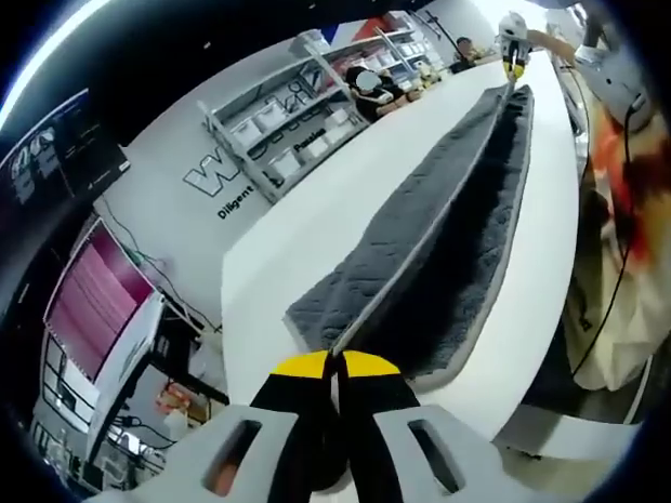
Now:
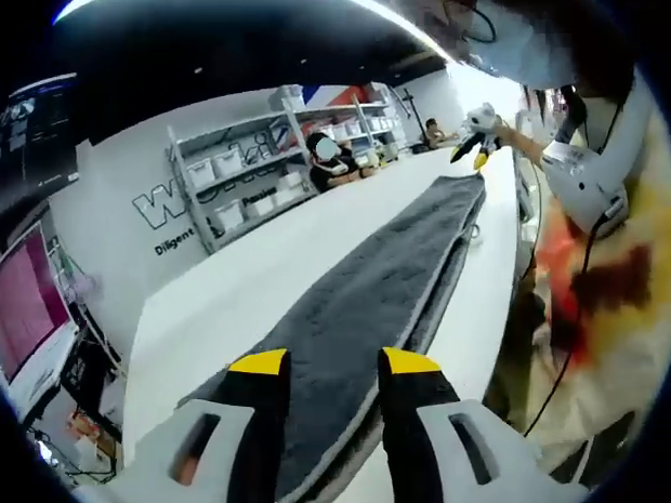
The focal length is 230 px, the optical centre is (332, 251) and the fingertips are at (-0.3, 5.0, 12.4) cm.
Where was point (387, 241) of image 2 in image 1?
[445, 156]
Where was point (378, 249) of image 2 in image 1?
[436, 165]
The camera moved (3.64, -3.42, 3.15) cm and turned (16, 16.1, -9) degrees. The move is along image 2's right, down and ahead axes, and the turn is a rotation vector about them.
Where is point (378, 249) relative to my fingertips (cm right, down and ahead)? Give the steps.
In image 1: (436, 165)
Lens distortion: too large to triangulate
Depth by eye ≈ 34.5 cm
Right of the camera = (x - centre x) * depth / focal length = (378 - 332) * 34.5 / 230 = 6.9 cm
Down from the camera = (y - centre y) * depth / focal length = (249 - 251) * 34.5 / 230 = -0.3 cm
Offset = (right, down, depth) - fingertips = (6.9, -0.3, 34.5) - (-0.3, 5.0, 12.4) = (7.2, -5.3, 22.1) cm
Is that point where the fingertips would close? no
